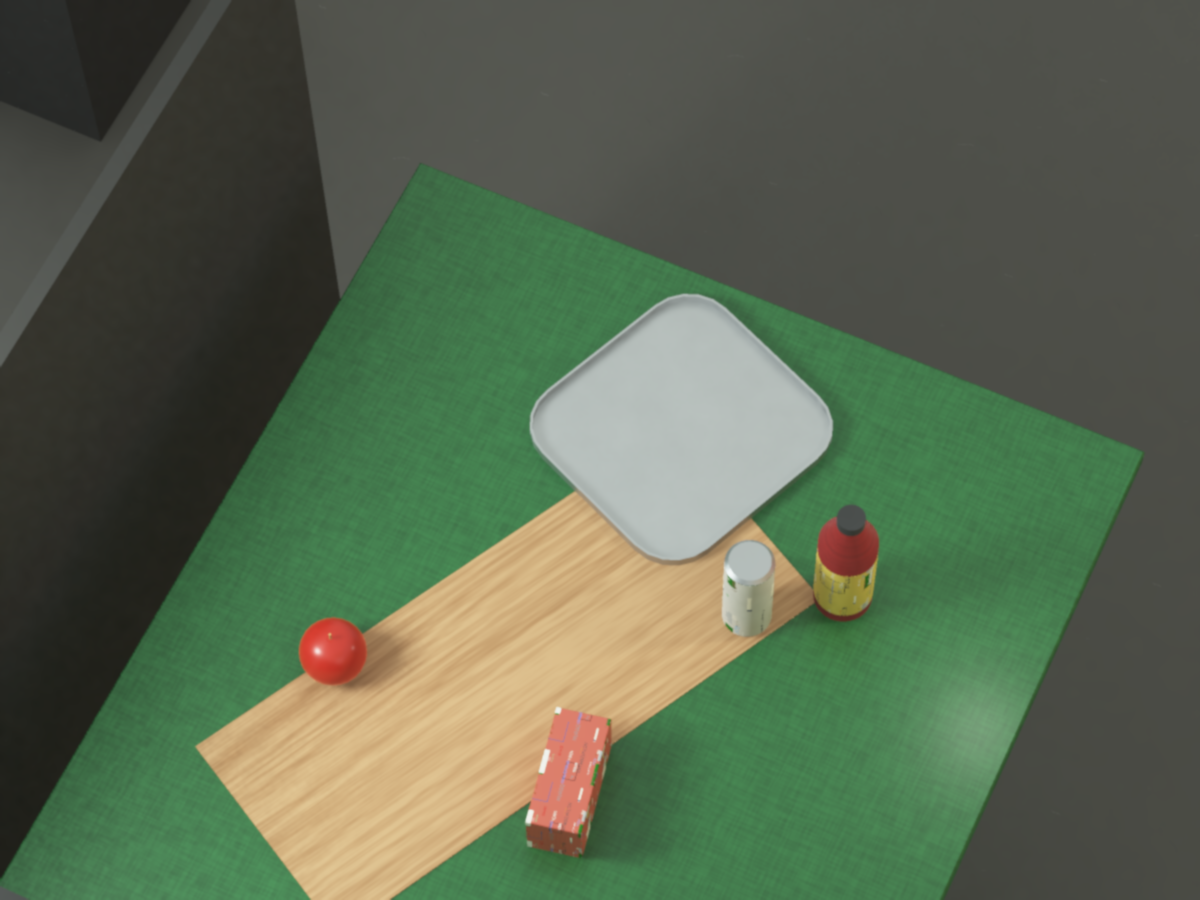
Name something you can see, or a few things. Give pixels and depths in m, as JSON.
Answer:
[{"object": "box", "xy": [569, 782], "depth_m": 3.610}, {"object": "tray", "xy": [681, 429], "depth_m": 3.873}]

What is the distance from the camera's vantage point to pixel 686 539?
12.500 ft

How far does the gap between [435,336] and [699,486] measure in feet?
1.149

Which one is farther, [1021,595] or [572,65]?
[572,65]

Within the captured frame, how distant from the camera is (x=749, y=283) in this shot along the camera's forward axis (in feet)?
16.408

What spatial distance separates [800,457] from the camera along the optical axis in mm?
3855

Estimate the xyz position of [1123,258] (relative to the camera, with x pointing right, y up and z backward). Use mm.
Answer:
(745, 272, -5013)

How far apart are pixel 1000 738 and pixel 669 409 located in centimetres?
52.2

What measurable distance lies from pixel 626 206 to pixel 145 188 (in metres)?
1.475

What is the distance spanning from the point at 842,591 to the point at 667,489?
0.824ft

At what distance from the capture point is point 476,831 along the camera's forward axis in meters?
3.658

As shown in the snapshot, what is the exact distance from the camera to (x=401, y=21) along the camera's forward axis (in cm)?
521.8

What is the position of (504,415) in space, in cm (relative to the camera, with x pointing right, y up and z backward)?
(-10.5, 3.8, -388.9)

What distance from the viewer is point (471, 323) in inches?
155.28

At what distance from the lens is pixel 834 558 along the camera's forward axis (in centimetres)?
365.0

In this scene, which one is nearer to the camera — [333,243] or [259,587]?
[259,587]

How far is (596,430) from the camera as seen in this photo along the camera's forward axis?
12.709 feet

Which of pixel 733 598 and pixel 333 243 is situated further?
pixel 333 243
